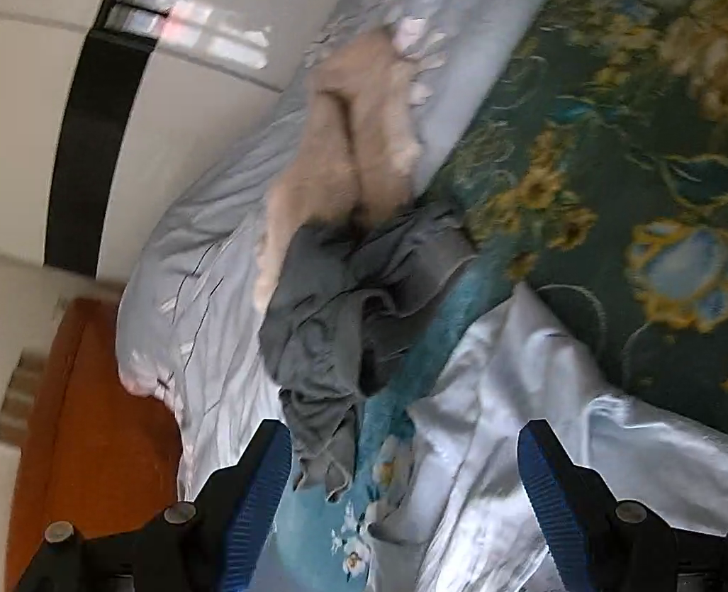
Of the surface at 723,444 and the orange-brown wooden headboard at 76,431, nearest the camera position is the surface at 723,444.
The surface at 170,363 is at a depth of 0.98 meters.
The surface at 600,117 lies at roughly 0.28 meters from the camera.
